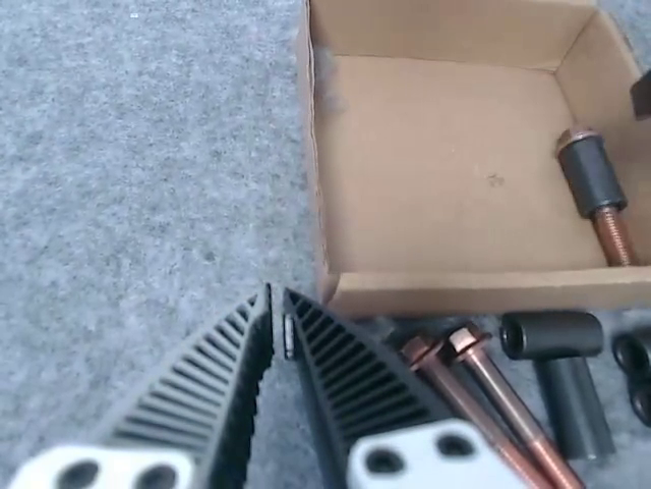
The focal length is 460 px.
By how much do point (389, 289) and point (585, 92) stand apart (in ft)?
0.581

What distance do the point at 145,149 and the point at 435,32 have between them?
0.506ft

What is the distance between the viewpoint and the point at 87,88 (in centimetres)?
21.8

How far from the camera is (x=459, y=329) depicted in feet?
0.554

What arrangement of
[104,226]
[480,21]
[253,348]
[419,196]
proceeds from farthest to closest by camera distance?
1. [480,21]
2. [419,196]
3. [104,226]
4. [253,348]

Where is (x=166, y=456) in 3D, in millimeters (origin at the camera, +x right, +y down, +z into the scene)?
(-25, 33, 72)

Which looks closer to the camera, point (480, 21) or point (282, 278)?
point (282, 278)

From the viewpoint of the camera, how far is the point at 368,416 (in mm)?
85

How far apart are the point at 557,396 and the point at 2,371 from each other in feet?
0.633

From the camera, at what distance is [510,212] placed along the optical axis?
0.208 meters

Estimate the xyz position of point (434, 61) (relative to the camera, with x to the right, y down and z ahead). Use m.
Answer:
(0.059, -0.099, 0.247)

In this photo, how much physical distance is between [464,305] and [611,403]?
7.0 cm

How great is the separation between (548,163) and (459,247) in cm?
7.2

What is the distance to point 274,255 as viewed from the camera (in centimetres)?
18.6

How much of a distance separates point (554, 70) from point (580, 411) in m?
0.187

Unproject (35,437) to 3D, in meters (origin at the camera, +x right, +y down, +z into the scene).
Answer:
(-0.093, 0.061, 0.147)

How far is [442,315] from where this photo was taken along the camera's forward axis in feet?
0.575

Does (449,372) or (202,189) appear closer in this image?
(449,372)

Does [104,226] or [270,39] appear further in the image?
[270,39]

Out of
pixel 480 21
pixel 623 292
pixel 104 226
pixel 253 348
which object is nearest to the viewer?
pixel 253 348

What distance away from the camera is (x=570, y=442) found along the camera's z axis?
0.518 feet

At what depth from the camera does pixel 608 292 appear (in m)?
0.161

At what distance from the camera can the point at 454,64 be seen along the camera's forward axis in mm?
248
